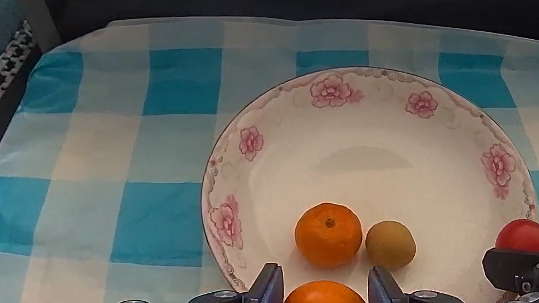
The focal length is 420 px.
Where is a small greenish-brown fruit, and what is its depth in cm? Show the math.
Location: (387, 243)
Edges: (382, 222), (398, 269)
Size in the image = √((398 − 382)² + (269 − 222)²) = 50 px
Physical size ≈ 2.7 cm
Distance = focal length × physical size / size in the image = 420 × 2.7 / 50 = 22.7 cm
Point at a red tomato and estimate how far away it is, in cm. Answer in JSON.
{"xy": [526, 235], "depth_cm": 17.5}
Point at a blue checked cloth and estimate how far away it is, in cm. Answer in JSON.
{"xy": [85, 218], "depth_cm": 23.4}
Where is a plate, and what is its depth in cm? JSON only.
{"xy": [384, 143], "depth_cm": 27.1}
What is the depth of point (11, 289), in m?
0.198
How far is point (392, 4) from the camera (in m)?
0.299
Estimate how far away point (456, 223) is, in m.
0.242
